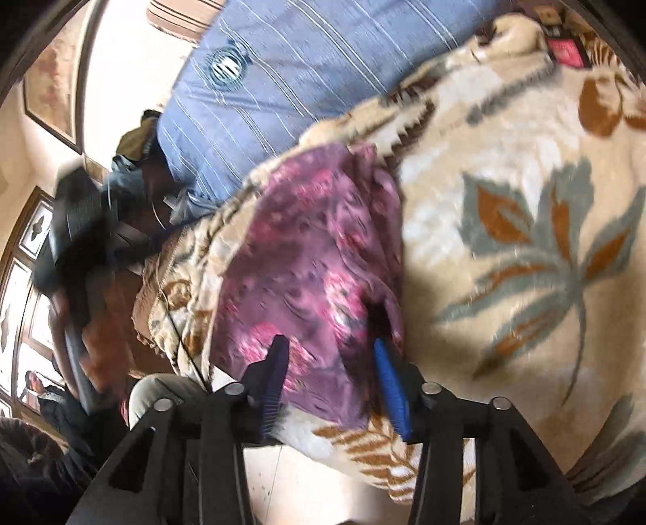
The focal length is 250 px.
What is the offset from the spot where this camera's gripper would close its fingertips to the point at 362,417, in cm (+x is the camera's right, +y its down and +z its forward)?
(1.9, 4.5, -0.3)

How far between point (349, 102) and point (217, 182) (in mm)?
474

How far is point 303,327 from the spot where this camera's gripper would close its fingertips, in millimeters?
35

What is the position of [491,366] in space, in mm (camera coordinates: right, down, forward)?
(92, 50, 111)

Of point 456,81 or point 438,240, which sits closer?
point 438,240

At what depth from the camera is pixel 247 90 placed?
1.365 feet

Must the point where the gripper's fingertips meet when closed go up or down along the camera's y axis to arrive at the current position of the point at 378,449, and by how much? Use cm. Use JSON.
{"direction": "down", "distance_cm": 8.9}

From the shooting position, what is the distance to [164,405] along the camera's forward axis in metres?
0.06

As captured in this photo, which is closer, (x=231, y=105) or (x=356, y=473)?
(x=356, y=473)

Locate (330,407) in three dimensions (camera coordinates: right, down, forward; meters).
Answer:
(0.002, 0.078, 0.134)

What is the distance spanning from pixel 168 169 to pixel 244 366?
1.01m

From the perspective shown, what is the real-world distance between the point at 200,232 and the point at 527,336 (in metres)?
0.71

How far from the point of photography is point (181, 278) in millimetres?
598

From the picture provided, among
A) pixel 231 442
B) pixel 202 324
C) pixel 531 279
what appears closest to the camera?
pixel 231 442

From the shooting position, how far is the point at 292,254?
0.19 metres

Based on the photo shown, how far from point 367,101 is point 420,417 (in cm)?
43.2

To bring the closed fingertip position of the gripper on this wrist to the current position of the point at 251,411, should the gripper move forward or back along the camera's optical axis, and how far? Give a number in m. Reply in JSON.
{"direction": "back", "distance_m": 0.059}

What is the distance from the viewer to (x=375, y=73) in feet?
1.00

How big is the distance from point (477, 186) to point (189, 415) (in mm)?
202

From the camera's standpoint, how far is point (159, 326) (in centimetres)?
53.6

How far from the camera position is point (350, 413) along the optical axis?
0.13 meters

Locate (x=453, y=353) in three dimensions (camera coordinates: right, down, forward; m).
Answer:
(0.076, 0.046, 0.130)

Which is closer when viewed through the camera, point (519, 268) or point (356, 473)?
point (519, 268)

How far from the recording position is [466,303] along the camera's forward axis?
13.5cm

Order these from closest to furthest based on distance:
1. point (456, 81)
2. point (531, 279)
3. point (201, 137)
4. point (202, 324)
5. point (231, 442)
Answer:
1. point (231, 442)
2. point (531, 279)
3. point (456, 81)
4. point (202, 324)
5. point (201, 137)

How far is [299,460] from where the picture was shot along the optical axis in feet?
2.11

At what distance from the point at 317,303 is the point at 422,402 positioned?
0.10 m
